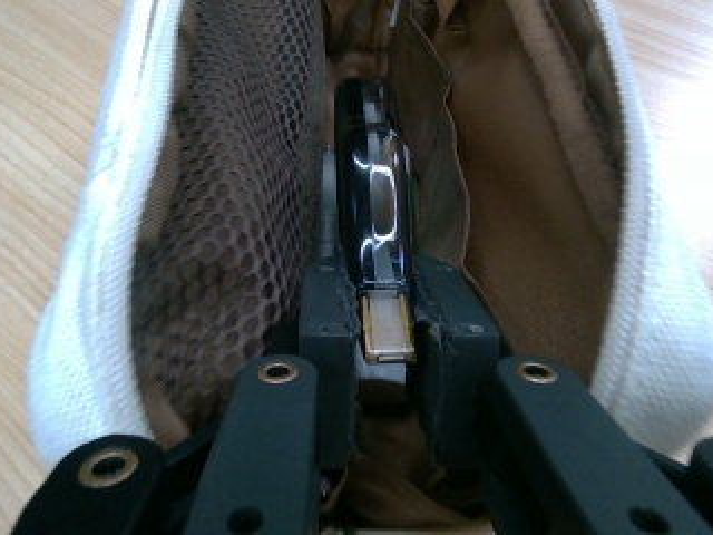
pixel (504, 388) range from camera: 6.8 centimetres
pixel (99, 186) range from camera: 7.0 centimetres
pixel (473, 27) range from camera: 13.0 centimetres
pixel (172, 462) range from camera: 6.1 centimetres
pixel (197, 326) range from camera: 7.7 centimetres
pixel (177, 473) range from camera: 6.1 centimetres
